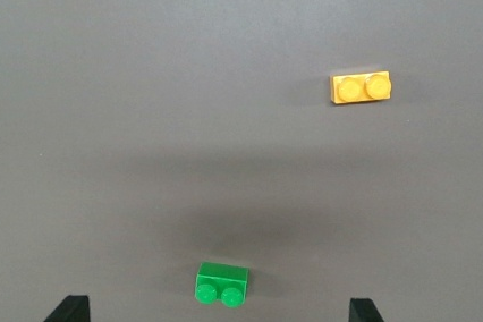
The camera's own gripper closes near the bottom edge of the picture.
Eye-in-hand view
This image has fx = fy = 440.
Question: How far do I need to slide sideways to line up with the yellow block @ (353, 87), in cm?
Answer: right by 12.4 cm

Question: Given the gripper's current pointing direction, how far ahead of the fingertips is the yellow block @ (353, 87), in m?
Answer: 0.330 m

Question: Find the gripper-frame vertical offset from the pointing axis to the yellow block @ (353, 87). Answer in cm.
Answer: up by 9.2 cm

